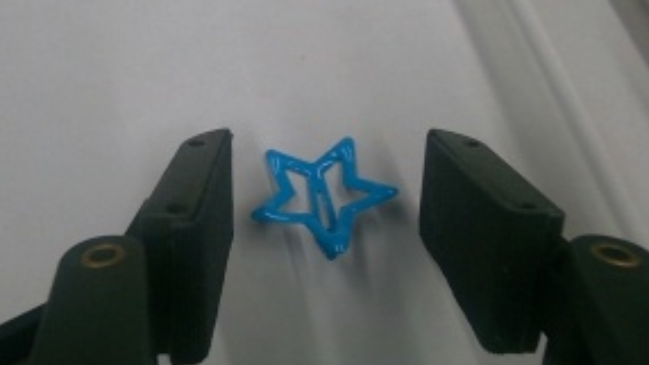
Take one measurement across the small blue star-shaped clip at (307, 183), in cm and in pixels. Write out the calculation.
Real size ≈ 2.6 cm
Edges: (269, 149), (353, 223)
Size in pixels = √((353 − 269)² + (223 − 149)²) = 112 px
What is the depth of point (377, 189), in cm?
9.5
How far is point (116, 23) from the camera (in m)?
0.131
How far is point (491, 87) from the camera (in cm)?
12.5
